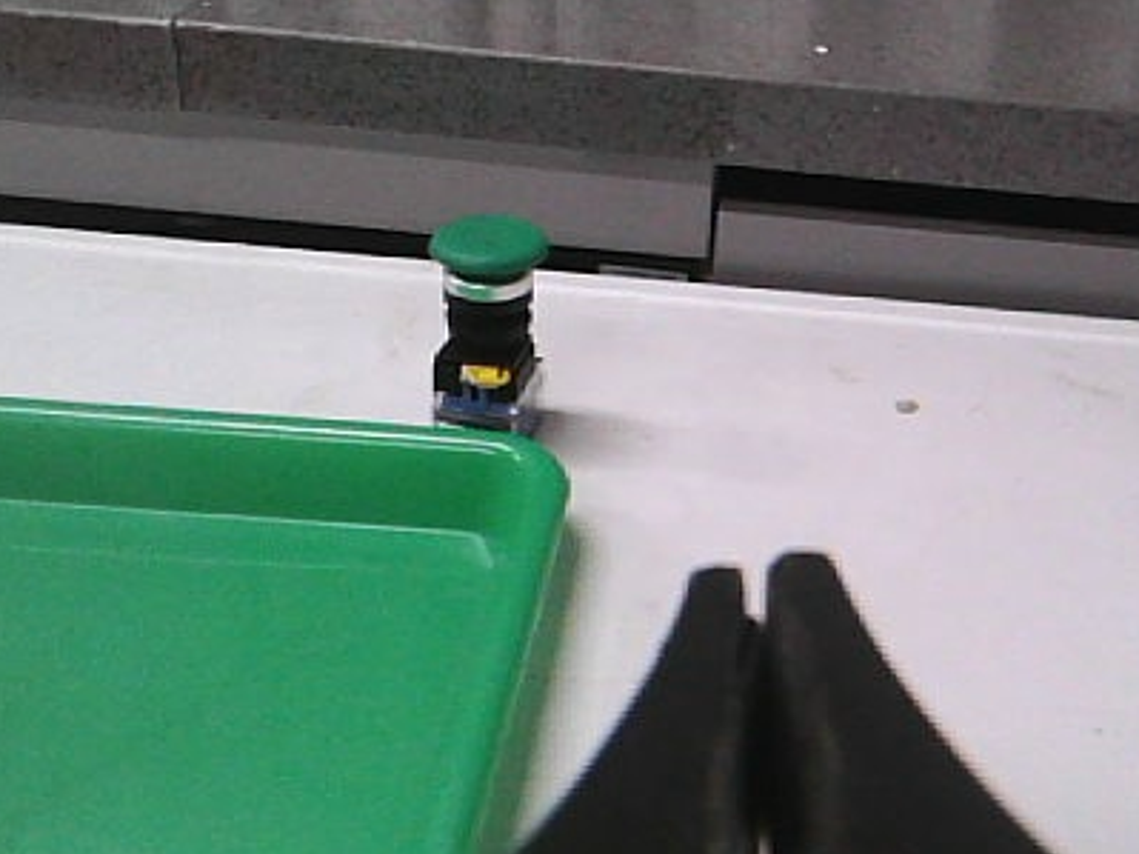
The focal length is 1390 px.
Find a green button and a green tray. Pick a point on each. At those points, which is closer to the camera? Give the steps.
Green button: pixel (495, 247), depth: about 46.5 cm
Green tray: pixel (184, 666), depth: about 38.5 cm
Comparison: 38.5 < 46.5
Closer to the camera: green tray
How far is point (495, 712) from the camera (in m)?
0.35
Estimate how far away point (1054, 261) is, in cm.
61.9
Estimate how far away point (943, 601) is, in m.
0.43
